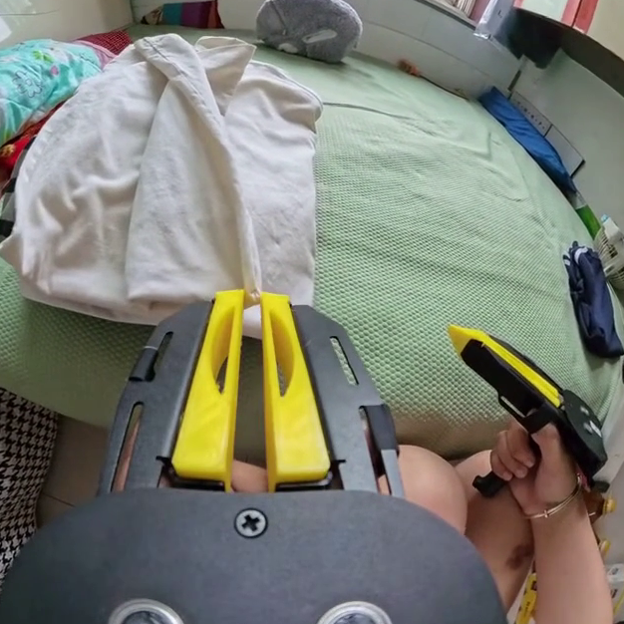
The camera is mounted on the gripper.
Tell me how far into the scene the surface at (132, 355) sits, measured from the camera. Measure in inches. Round it. Use a full sentence.
Answer:
Seen from the camera, the surface at (132, 355) lies at a depth of 11in.
is the surface at (83, 388) closer than 6.3in to the camera
Reply YES or NO.
Answer:
NO.
Depth reading at the surface at (369, 337) in inches? Round it. Use a full sentence.
Answer:
The surface at (369, 337) is at a depth of 15in.
Where along the depth axis is the surface at (399, 524), counting from the camera in inches? Round it. Use a full sentence.
Answer:
The distance between the lens and the surface at (399, 524) is 2in.
Give me the direct distance from the surface at (399, 524) to the surface at (369, 337). Measure in inches. Round it. Use a full sentence.
Answer:
Between the surface at (399, 524) and the surface at (369, 337), the distance is 13in.
how far is it the surface at (132, 355) to the surface at (156, 542)
Measure in inches. Round it. Use a full sentence.
Answer:
The vector from the surface at (132, 355) to the surface at (156, 542) has a length of 12in.
Say which is nearer to the lens: the surface at (498, 412) or the surface at (112, 513). Use a full sentence.
Answer:
Of the surface at (498, 412) and the surface at (112, 513), the camera is closer to the surface at (112, 513).
Find the distance between the surface at (498, 412) and the surface at (83, 388). Measure in inches. Round it. Use a full sentence.
Answer:
The distance separating the surface at (498, 412) and the surface at (83, 388) is roughly 24in.
